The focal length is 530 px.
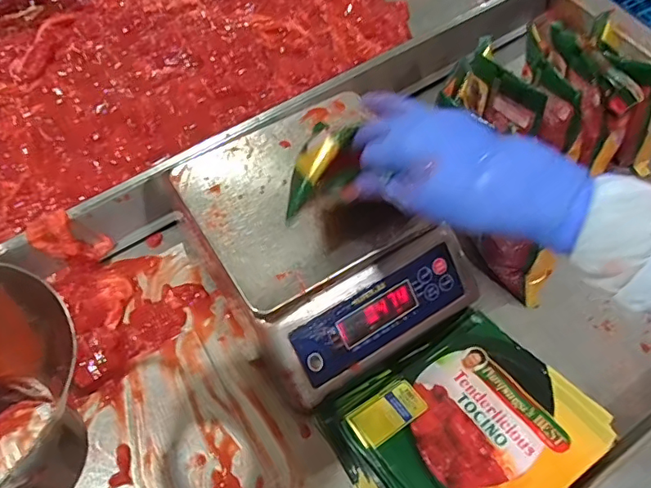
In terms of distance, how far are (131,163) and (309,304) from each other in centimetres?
30.9

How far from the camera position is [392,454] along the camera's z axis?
17.37 inches

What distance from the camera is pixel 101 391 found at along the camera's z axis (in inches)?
20.19

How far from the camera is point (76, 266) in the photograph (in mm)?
575

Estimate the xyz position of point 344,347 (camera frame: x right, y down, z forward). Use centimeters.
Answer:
(1.8, 9.8, 49.7)

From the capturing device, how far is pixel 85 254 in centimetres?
57.5

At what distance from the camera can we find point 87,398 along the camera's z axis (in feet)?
1.66

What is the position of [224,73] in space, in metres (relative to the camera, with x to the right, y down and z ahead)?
(-0.128, -0.216, 0.673)

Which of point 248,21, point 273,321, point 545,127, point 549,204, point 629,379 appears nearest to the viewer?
point 549,204

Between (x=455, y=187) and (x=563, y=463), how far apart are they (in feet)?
0.88

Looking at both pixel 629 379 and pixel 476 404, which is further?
pixel 629 379

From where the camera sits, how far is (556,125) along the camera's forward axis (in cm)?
61.1

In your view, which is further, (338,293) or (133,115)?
(133,115)

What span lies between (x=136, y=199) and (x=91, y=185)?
70mm

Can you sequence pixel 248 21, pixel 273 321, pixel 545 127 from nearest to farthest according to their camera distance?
pixel 273 321, pixel 545 127, pixel 248 21

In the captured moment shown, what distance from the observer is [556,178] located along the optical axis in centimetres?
33.4

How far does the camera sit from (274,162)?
53.7 centimetres

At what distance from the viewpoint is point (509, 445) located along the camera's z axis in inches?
18.13

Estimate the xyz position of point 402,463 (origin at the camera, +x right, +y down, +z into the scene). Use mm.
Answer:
(64, 183, 438)

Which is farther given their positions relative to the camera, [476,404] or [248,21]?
[248,21]

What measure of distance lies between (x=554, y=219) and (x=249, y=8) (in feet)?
1.94

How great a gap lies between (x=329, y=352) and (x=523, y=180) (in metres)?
0.24

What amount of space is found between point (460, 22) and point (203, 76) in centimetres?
38.8
